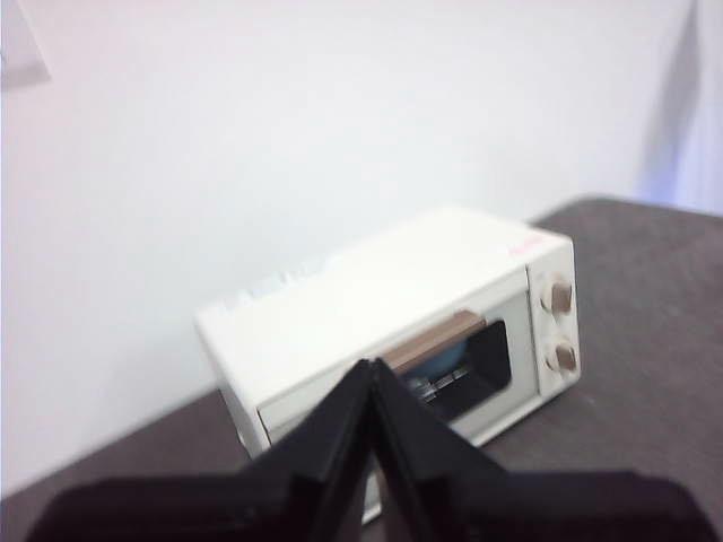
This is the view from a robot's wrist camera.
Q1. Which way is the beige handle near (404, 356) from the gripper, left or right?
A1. right

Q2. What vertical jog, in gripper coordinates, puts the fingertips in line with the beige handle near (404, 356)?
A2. down 14.7 cm

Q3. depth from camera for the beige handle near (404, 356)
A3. 43.1 cm

